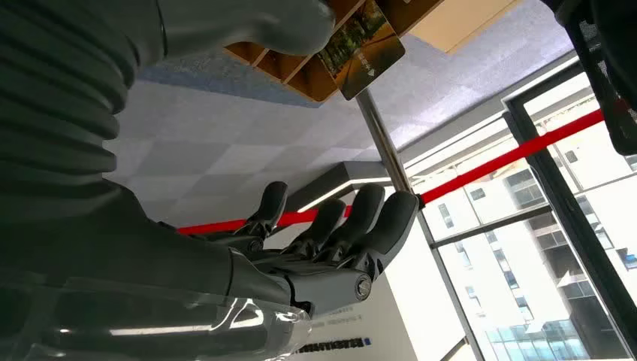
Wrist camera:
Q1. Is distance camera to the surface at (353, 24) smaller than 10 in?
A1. yes

